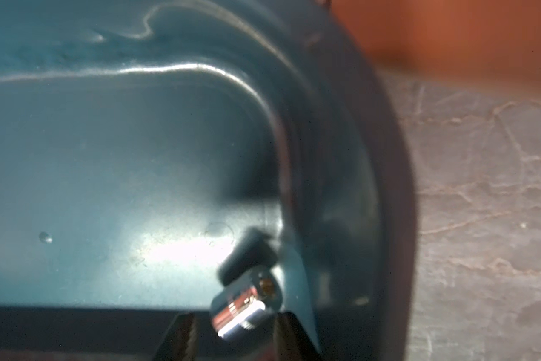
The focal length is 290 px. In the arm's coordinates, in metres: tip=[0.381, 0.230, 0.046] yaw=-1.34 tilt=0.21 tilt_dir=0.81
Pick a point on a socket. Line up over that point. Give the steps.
Socket: at (243, 306)
Spot straight below the gripper: (238, 285)
Error right in the picture ≈ 0.002 m
Error up in the picture ≈ -0.006 m
Picture right, in the arm's axes = (cos(yaw), sin(yaw)) = (cos(-1.34), sin(-1.34)) = (0.229, -0.973)
Picture up, in the arm's axes = (-sin(yaw), cos(yaw)) = (0.973, 0.229)
Move = error right * picture right + error up * picture up = 0.002 * (0.229, -0.973) + (-0.006) * (0.973, 0.229) = (-0.005, -0.003) m
Target = tip + move = (0.381, 0.230) + (-0.005, -0.003) = (0.376, 0.227) m
Length of the move = sqrt((-0.005)^2 + (-0.003)^2) = 0.006 m
Lined up to begin with (within 0.02 m)? 0.006 < 0.02, so yes
